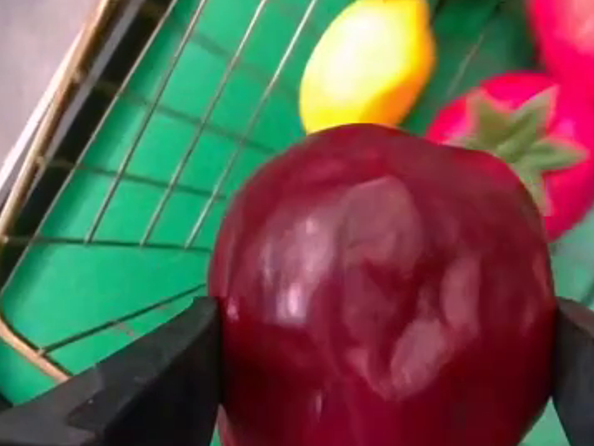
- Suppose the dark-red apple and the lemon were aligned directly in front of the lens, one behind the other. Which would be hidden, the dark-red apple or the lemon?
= the lemon
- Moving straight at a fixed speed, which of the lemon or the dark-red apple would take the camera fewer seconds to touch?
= the dark-red apple
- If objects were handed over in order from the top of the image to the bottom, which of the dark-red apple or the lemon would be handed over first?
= the lemon
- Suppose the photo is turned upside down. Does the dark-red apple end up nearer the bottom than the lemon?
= no
